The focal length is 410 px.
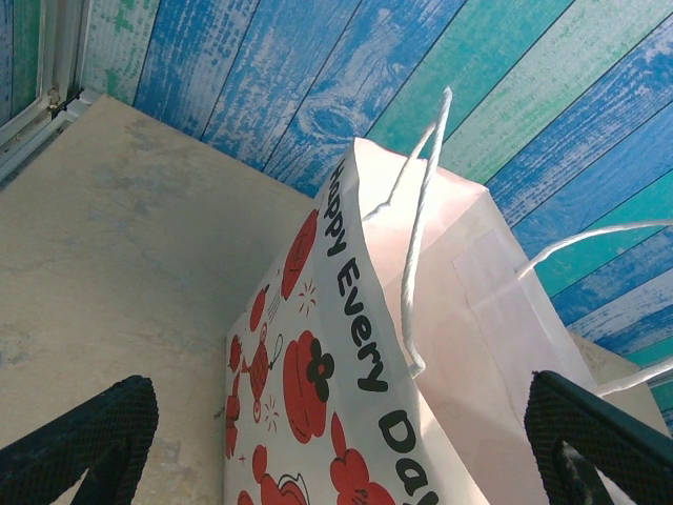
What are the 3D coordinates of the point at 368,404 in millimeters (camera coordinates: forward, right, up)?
(172, 13, -64)

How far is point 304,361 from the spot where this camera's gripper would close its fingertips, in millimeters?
131

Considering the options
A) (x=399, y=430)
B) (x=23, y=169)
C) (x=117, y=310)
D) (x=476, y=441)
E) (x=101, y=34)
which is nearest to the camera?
(x=399, y=430)

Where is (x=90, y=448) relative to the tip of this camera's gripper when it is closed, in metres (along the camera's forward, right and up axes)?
(-0.023, -0.045, -0.002)

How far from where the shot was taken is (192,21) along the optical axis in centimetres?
46.5

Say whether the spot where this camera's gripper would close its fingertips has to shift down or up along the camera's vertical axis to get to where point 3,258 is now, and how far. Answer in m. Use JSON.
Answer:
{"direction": "up", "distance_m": 0.029}

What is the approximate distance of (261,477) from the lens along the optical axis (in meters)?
0.255

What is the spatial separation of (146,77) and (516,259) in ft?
1.611

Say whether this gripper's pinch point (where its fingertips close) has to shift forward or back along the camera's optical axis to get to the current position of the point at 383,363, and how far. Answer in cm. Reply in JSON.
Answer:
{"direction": "forward", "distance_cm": 7.2}

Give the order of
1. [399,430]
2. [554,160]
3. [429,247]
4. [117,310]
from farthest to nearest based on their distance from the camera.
[554,160] > [117,310] > [429,247] > [399,430]

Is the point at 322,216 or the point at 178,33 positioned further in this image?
the point at 178,33

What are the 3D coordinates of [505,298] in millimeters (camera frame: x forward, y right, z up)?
(266, 108, -29)

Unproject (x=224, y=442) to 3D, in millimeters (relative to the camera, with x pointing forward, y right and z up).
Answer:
(357, -100, -165)

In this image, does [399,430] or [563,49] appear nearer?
[399,430]

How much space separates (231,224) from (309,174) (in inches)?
6.25

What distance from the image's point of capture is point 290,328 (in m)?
0.244

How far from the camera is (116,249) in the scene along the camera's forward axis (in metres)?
0.403

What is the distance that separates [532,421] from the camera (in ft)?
0.304

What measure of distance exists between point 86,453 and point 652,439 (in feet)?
0.305

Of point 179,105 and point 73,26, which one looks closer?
point 73,26

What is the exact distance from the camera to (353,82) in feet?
1.665

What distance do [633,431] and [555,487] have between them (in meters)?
0.027

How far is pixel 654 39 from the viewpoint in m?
0.450

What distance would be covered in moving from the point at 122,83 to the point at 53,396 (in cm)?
39.4

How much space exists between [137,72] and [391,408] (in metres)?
0.529

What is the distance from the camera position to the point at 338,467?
7.39 inches

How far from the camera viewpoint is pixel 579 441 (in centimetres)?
7.5
